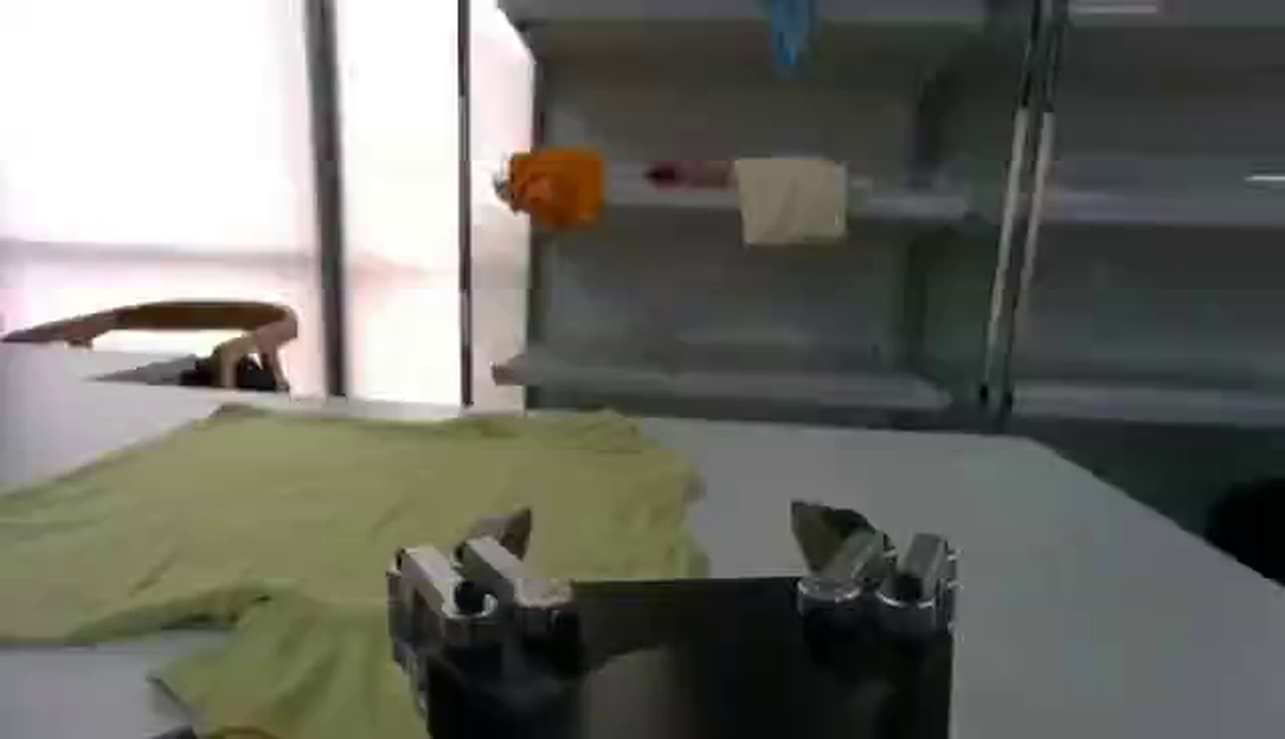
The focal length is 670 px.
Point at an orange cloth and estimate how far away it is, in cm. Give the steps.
Pixel: (555, 175)
Edge pixels: (506, 189), (603, 189)
Span in the image = 603 - 506 = 97 px
Physical span ~ 18.5 cm
Depth = focal length * physical span / span in the image = 670 * 18.5 / 97 = 127.8 cm
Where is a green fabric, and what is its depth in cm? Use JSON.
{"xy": [237, 525], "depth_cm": 45.8}
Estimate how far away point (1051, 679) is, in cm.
33.2
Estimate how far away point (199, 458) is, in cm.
58.2
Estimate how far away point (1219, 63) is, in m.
1.312
